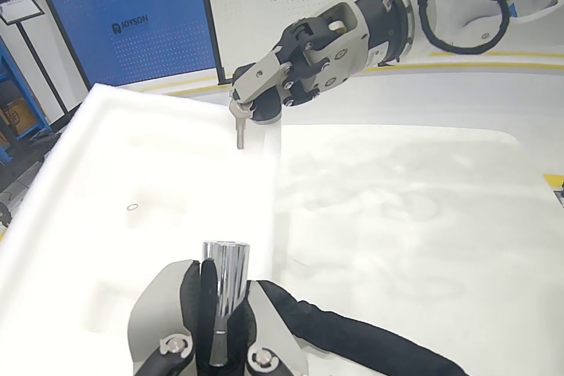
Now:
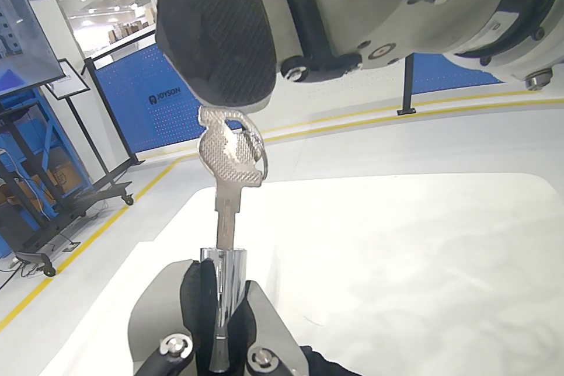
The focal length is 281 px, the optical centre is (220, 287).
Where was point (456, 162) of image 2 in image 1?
[430, 120]
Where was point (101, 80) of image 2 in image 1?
[56, 4]
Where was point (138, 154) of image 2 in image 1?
hidden
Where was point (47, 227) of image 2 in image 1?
[2, 173]
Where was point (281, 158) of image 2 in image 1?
hidden
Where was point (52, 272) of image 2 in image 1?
[12, 223]
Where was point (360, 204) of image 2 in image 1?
[344, 151]
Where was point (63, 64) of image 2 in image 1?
out of view
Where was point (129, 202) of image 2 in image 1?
hidden
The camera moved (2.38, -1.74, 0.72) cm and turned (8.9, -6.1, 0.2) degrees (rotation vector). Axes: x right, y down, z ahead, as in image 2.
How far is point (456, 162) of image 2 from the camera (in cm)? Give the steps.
Match in image 1: (430, 120)
Lens distortion: too large to triangulate
Depth by eye ~ 158.1 cm
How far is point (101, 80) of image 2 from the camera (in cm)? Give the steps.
Match in image 1: (56, 4)
Lens distortion: too large to triangulate
Depth by eye ~ 295.9 cm
